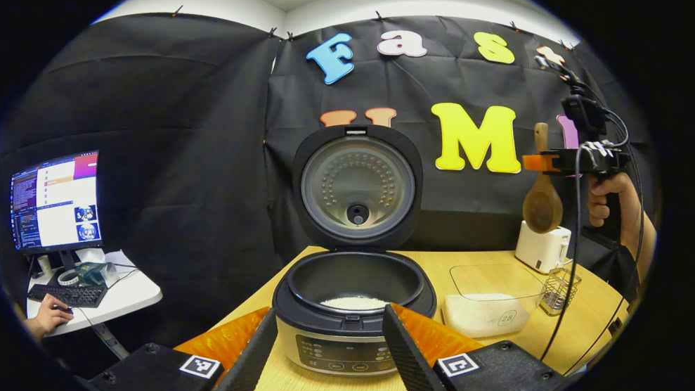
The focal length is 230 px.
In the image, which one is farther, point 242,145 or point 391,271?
point 242,145

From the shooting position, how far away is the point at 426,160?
74.5 centimetres

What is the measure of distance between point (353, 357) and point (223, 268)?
0.812 meters

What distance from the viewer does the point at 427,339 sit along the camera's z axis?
0.278ft

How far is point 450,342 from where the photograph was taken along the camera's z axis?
7.7 cm

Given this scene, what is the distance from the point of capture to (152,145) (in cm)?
55.7

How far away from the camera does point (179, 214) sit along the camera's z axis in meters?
0.660

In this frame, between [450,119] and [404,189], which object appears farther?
[450,119]

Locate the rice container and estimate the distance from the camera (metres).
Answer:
[488, 302], 0.240 metres

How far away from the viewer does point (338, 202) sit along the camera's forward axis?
1.244 ft

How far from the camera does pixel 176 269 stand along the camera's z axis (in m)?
0.630

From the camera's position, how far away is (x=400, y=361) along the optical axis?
0.084 metres

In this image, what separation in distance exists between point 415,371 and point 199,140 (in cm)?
94.2

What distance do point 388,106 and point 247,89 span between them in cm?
63.0

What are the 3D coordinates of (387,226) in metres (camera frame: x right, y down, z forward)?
(0.070, 0.059, 0.378)

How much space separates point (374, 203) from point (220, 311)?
2.970 feet

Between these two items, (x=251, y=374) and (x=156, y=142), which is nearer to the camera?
(x=251, y=374)

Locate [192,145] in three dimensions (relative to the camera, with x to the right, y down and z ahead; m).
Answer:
(-0.585, -0.234, 0.684)
